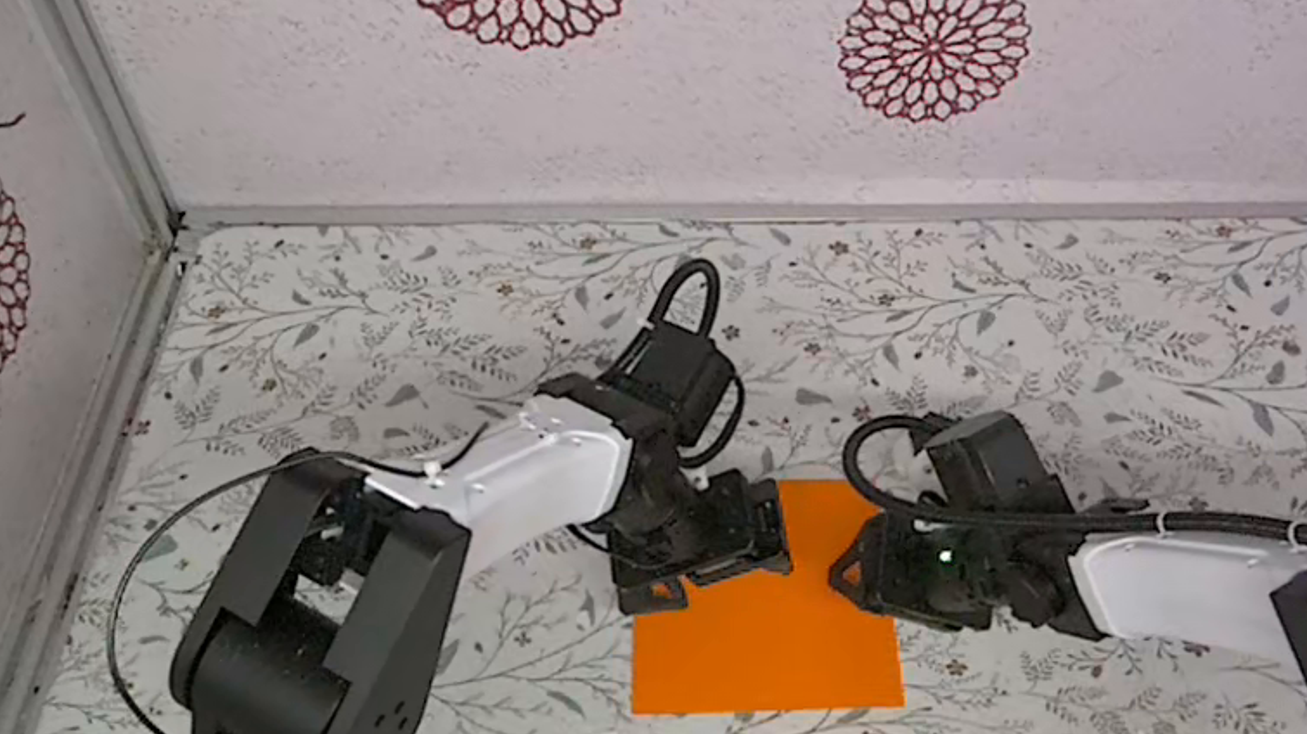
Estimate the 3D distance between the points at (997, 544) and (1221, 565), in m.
0.181
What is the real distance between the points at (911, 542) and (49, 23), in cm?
81.6
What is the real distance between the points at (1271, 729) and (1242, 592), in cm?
39.2
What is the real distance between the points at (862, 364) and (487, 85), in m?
0.424
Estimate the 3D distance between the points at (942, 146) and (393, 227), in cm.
53.3
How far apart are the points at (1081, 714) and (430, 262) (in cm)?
69.3
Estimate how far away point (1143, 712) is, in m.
0.927
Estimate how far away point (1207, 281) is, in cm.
119.6
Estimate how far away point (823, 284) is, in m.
1.194
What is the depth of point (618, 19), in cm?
112.4
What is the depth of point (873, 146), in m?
1.238
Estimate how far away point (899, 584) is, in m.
0.876
